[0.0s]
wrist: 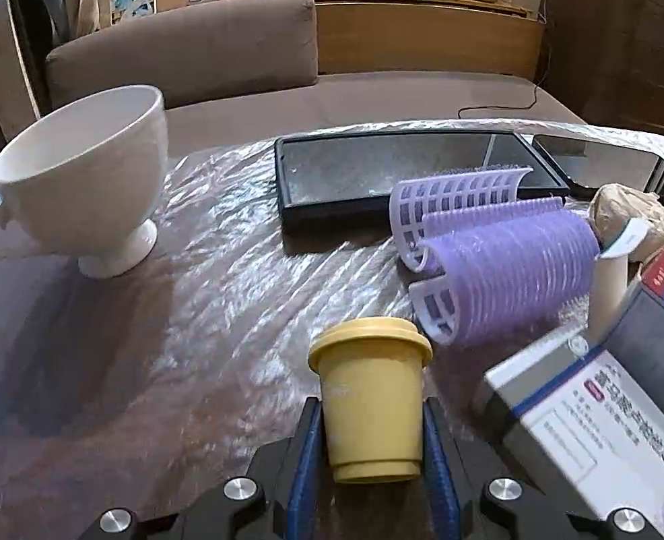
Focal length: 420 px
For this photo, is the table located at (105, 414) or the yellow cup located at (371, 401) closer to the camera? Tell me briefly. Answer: The yellow cup is closest.
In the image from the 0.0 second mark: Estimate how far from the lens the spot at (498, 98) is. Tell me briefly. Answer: Roughly 132.2 cm.
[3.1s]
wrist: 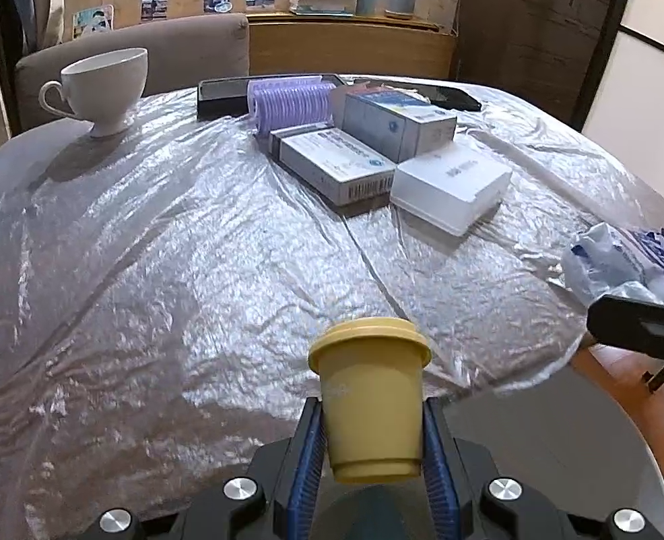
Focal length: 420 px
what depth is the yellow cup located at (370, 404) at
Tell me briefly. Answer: Roughly 9.6 cm.
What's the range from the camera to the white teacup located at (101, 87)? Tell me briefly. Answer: Maybe 28.4 cm.
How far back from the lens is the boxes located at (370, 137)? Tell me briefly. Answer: I'd say 28.8 cm.
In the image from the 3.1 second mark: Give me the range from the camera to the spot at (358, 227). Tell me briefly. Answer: Close to 23.2 cm.
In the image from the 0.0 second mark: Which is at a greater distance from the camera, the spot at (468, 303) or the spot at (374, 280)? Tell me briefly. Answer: The spot at (374, 280) is deeper.
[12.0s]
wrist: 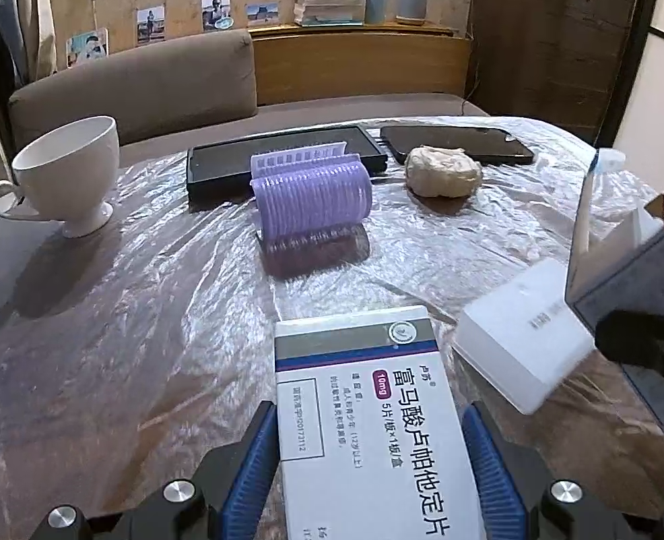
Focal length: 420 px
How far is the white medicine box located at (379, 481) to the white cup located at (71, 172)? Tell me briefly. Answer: Roughly 24.9 cm.
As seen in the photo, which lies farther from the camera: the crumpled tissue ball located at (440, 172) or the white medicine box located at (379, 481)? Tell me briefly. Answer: It's the crumpled tissue ball.
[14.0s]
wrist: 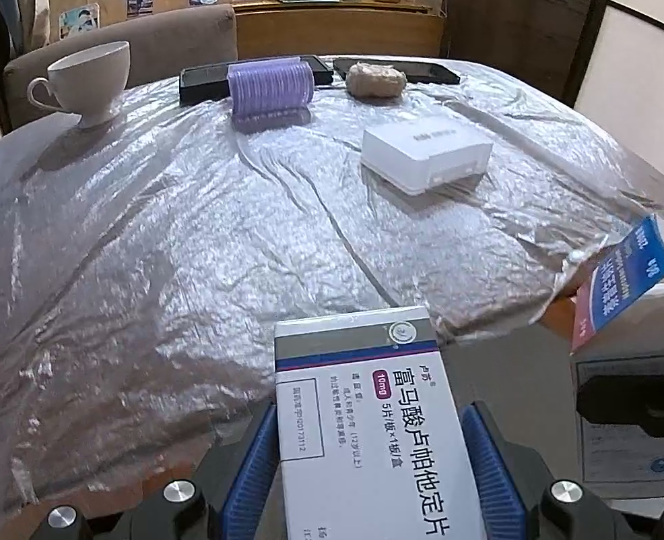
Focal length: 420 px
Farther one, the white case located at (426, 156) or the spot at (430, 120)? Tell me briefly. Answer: The spot at (430, 120) lies farther out.
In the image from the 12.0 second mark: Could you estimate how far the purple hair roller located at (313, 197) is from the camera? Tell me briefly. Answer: 22.8 cm, roughly.
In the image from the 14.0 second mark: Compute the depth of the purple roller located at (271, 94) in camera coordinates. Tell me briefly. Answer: It's 31.2 cm away.
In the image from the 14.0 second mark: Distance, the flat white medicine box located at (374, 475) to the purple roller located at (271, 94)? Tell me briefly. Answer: I get 30.0 cm.
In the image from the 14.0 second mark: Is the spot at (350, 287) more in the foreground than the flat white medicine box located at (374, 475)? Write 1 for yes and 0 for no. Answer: 0
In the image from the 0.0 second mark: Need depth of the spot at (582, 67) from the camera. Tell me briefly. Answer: The spot at (582, 67) sits about 132.4 cm away.
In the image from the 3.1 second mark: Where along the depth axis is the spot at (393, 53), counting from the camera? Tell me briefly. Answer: I'd estimate 171.5 cm.
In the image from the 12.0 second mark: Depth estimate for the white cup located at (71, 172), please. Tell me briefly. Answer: Close to 22.1 cm.
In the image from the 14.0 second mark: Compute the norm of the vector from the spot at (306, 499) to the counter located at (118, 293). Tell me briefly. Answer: Somewhere around 13.8 cm.
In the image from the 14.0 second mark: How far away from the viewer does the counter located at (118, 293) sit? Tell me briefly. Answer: The counter located at (118, 293) sits about 17.7 cm away.
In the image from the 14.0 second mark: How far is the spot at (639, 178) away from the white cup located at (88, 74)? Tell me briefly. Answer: It's about 50.7 cm.
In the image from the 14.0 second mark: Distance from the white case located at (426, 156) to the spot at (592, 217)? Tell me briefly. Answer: 12.6 cm
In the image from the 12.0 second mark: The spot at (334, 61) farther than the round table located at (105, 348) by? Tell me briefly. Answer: Approximately 136.1 cm.
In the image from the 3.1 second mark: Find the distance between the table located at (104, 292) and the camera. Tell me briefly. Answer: Maybe 18.2 cm.
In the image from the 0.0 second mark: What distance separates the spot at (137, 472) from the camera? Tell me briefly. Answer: Roughly 11.3 cm.
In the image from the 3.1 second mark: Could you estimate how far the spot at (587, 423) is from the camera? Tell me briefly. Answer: It's about 14.7 cm away.
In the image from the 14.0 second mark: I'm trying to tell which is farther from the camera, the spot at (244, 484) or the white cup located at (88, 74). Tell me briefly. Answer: Looks like the white cup located at (88, 74).
